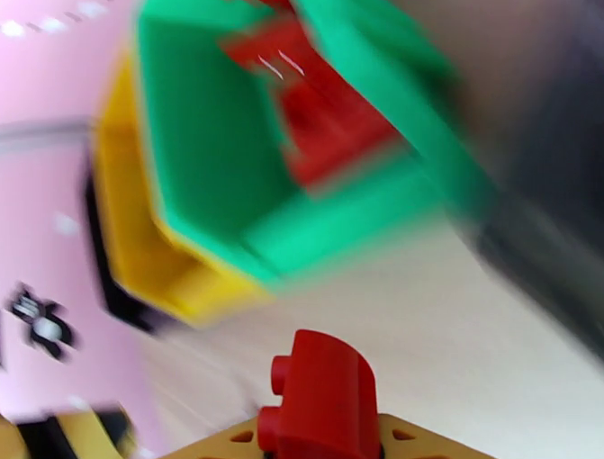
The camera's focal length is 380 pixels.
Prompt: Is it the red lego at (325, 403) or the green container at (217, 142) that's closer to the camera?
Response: the red lego

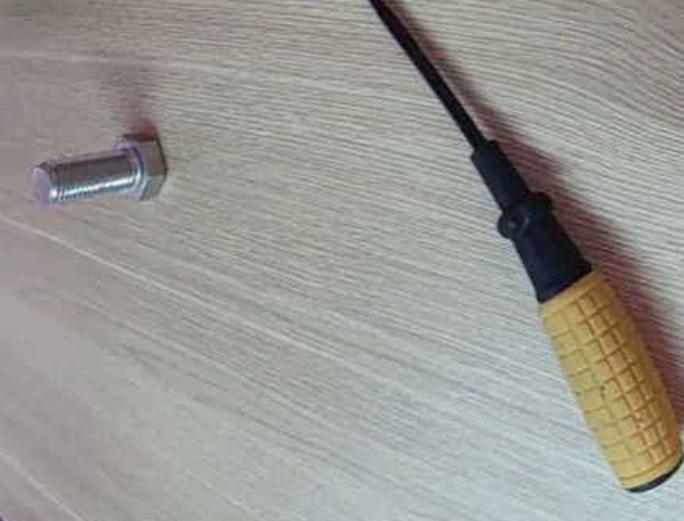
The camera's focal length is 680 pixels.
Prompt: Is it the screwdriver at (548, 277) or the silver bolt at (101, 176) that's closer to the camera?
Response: the screwdriver

